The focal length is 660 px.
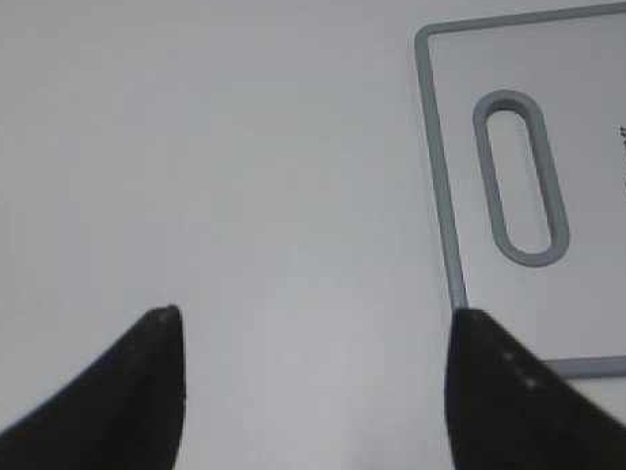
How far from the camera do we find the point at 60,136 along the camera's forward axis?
44.6 centimetres

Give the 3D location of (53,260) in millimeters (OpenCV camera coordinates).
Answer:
(-160, 15, 413)

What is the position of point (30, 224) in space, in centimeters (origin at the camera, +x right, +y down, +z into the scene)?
(-17.9, -0.7, 42.4)

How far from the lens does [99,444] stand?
0.080 meters

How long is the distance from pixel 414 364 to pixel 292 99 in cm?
18.5

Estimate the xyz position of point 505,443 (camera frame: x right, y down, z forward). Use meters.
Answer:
(0.025, 0.027, 0.092)

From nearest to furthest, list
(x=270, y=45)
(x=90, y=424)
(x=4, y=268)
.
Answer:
(x=90, y=424) → (x=4, y=268) → (x=270, y=45)

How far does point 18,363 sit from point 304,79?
0.246 meters

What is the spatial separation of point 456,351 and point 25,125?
41.8 centimetres

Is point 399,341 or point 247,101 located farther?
point 247,101

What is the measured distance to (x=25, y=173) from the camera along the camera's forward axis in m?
0.438

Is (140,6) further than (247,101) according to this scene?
Yes

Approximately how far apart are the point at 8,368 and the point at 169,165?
0.495ft

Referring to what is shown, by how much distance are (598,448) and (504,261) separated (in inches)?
12.05

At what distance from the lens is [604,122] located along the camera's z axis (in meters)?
0.396

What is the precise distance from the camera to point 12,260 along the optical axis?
0.416 metres

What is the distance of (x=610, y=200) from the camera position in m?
0.379

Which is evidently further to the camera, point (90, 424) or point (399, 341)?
point (399, 341)

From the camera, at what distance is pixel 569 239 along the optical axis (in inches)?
14.70

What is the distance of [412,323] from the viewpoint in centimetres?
37.2

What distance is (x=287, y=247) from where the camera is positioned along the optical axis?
0.397 meters

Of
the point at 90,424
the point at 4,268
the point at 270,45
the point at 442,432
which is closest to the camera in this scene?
the point at 90,424
